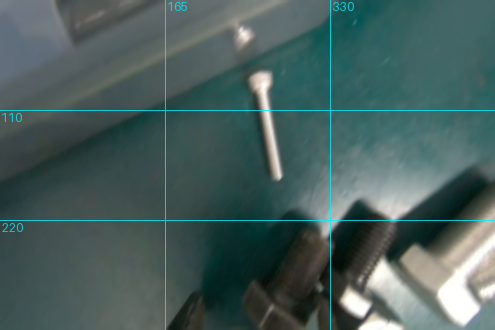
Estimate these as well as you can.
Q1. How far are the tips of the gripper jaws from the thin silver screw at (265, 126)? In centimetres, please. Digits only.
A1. 6.5

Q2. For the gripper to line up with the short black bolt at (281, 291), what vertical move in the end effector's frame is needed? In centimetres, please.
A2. up 1.5

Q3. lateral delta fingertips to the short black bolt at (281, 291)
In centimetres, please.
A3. right 0.8

